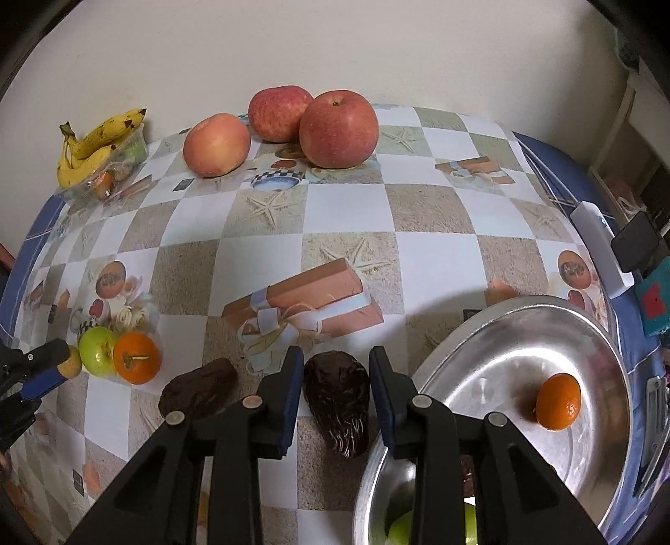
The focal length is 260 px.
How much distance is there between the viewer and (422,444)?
0.062m

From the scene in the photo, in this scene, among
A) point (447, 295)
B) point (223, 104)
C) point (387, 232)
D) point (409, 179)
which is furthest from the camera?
point (223, 104)

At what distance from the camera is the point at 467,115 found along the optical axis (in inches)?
10.62

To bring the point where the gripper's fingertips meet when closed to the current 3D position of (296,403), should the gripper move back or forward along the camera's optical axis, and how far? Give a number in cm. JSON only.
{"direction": "back", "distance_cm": 4.2}

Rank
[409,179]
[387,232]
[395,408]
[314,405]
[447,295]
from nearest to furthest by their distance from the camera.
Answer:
1. [395,408]
2. [314,405]
3. [447,295]
4. [387,232]
5. [409,179]

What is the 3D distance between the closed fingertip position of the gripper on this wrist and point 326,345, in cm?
2.2

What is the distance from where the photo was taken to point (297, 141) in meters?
0.257

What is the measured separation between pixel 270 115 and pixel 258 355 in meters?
0.232

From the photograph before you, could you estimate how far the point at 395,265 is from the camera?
166mm

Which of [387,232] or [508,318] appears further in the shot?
[387,232]

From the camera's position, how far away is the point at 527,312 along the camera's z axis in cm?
12.4

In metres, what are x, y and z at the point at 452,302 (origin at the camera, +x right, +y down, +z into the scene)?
(0.078, 0.010, 0.155)

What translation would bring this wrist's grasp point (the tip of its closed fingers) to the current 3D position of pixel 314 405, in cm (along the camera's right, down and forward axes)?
(-1.0, 2.0, -1.5)

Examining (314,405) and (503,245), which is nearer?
(314,405)

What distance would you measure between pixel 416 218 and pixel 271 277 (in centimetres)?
11.6

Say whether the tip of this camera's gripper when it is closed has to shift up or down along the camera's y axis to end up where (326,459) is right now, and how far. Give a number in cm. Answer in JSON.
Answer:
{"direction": "down", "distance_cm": 5.9}

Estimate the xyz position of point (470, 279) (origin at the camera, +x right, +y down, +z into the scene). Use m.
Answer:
(0.094, -0.006, 0.160)

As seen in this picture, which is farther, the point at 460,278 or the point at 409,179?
the point at 409,179

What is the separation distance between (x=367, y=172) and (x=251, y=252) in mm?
128

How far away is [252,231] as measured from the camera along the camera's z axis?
185 millimetres

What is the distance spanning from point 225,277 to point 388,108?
29.4cm

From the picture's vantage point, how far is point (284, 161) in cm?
23.7

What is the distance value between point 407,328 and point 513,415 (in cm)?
9.7

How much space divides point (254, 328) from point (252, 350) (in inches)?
0.57

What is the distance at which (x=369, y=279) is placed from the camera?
163 millimetres

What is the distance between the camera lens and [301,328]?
0.154m

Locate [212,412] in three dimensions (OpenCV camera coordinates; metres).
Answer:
(-0.069, 0.071, 0.123)
